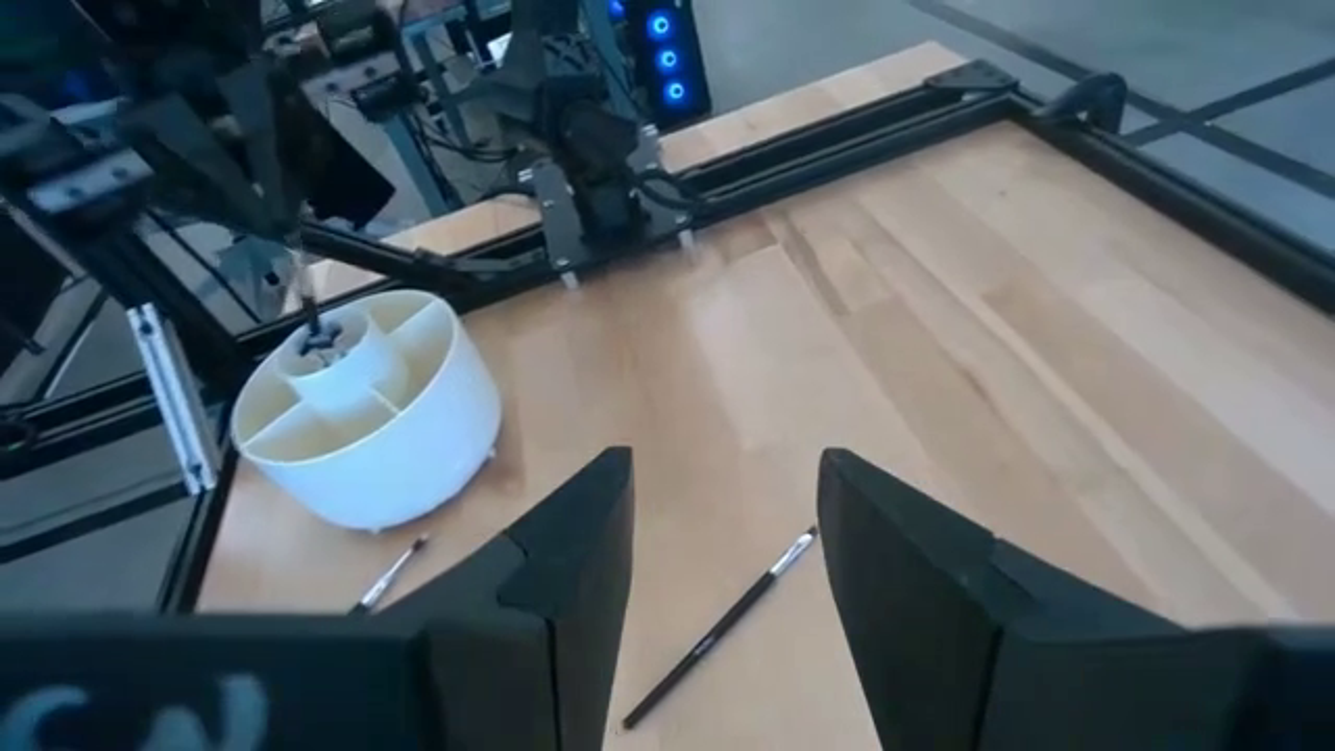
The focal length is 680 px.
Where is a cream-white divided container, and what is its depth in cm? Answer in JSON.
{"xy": [368, 428], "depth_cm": 41.1}
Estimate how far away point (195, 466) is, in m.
0.514
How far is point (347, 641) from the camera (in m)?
0.035
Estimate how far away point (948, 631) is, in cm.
6.9
